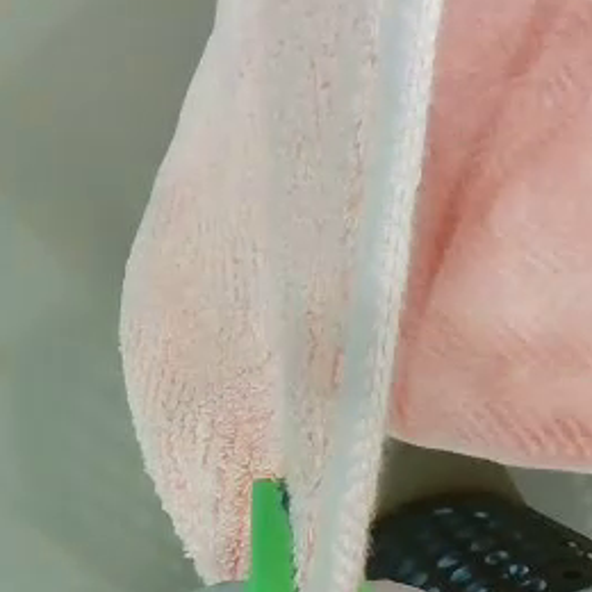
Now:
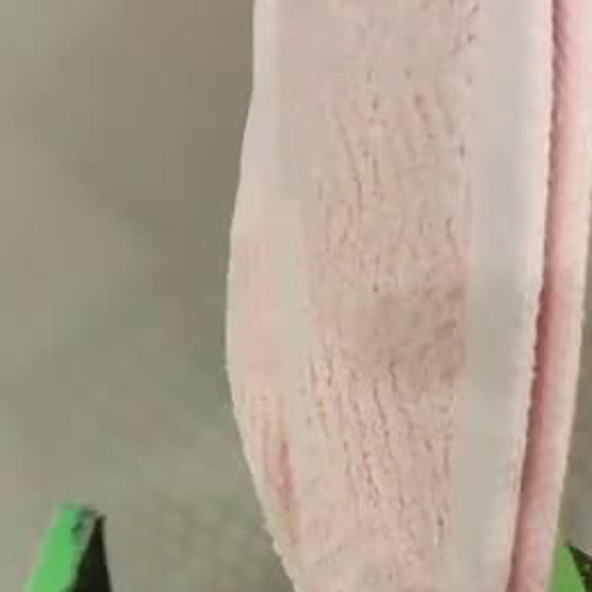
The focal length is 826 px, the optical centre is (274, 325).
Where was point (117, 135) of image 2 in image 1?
[137, 96]
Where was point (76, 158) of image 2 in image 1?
[92, 117]
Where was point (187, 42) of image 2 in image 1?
[217, 4]
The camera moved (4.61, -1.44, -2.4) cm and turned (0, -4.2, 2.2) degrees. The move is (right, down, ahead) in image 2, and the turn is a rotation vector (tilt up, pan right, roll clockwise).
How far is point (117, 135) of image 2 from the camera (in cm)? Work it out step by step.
Same point in image 1: (137, 96)
Lens distortion: too large to triangulate
Depth by eye ~ 49.1 cm
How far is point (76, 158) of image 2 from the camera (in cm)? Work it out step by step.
Same point in image 1: (92, 117)
Lens distortion: too large to triangulate
Depth by eye ~ 49.0 cm
